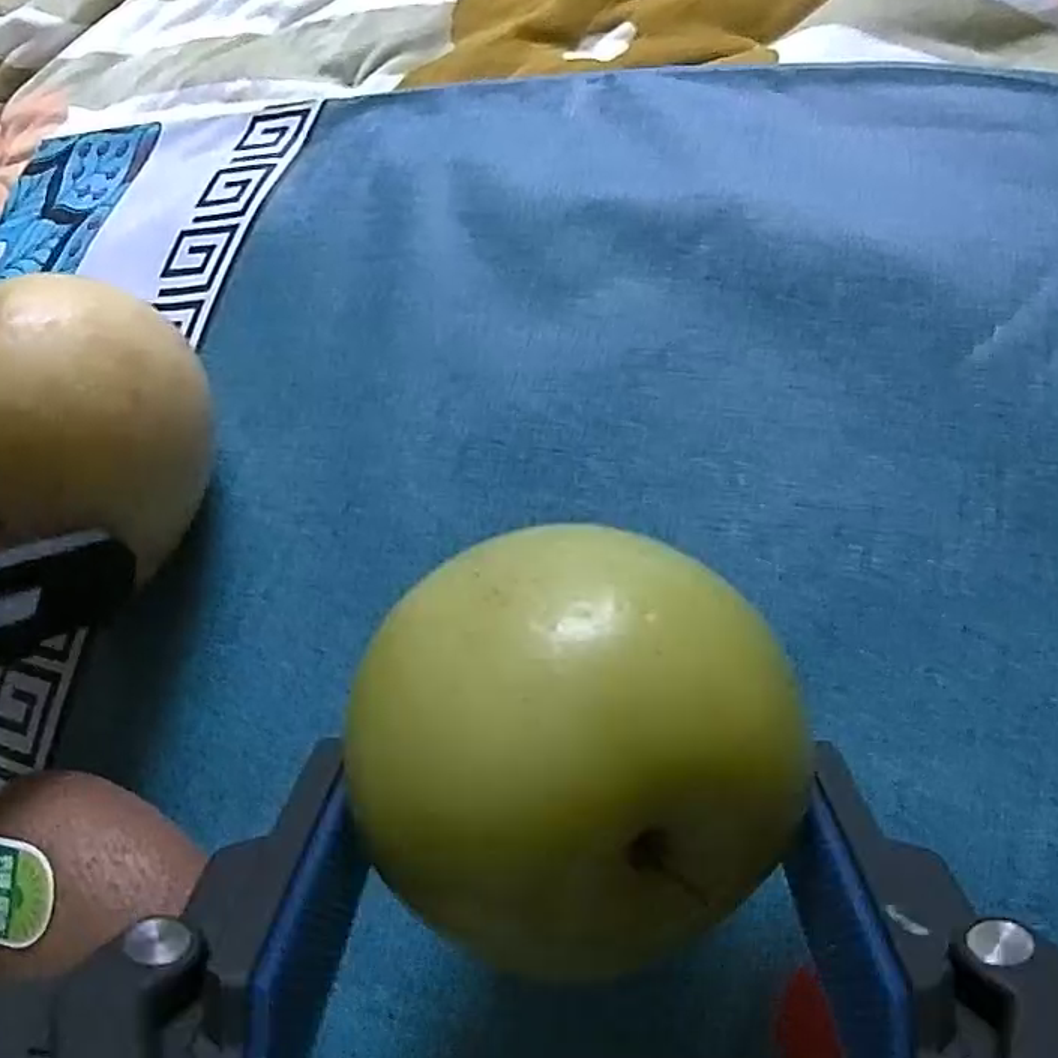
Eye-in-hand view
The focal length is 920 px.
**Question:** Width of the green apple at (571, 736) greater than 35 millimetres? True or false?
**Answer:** True.

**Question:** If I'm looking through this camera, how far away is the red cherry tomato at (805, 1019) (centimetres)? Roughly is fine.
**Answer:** 11 centimetres.

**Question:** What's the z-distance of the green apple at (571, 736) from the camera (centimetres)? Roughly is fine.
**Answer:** 9 centimetres.

